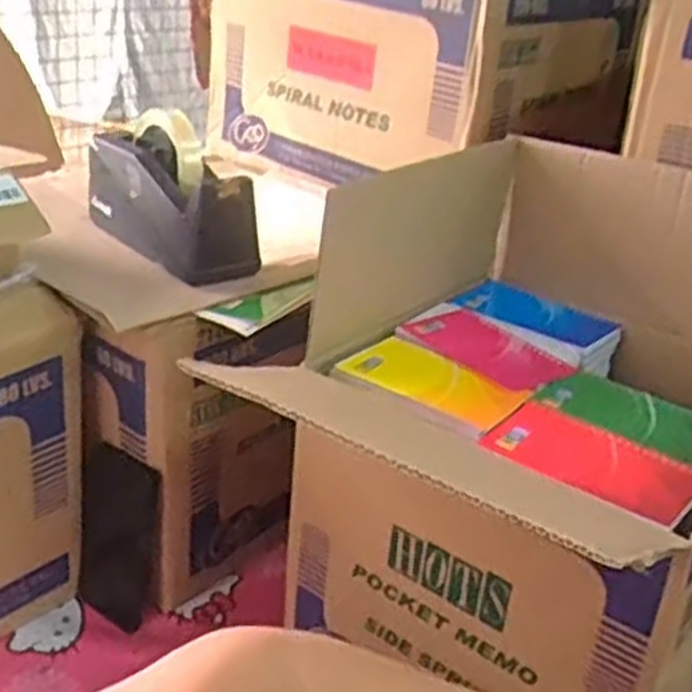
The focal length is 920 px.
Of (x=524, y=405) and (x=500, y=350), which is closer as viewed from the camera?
(x=524, y=405)

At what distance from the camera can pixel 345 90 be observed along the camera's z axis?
100.6 cm

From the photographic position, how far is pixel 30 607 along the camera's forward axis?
0.84 m

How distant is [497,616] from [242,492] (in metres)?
0.30

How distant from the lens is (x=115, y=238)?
0.86 metres

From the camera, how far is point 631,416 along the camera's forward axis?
2.259 feet

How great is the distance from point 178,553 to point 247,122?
21.61 inches

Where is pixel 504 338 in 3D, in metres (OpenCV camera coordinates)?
(0.132, -0.006, 0.784)

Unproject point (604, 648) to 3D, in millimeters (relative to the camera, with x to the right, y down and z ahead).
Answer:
(164, 193, 606)

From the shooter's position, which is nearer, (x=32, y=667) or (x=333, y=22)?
(x=32, y=667)

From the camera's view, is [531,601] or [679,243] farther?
[679,243]

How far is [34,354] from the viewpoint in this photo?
2.357ft

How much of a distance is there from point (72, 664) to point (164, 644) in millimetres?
82

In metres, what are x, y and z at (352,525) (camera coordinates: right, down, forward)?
(0.004, 0.139, 0.720)

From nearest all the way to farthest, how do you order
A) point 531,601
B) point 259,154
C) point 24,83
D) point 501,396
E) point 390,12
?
point 531,601, point 501,396, point 390,12, point 259,154, point 24,83

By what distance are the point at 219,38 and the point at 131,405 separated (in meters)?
0.56

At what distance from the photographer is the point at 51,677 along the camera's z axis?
2.539 ft

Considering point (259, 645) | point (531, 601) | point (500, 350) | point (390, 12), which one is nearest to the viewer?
point (259, 645)

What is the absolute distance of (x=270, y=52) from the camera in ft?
3.49

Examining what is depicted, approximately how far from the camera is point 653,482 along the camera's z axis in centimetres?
61.7

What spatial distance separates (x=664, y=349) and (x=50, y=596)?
602mm

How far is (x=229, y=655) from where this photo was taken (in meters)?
0.32

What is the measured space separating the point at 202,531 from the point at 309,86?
51.2cm
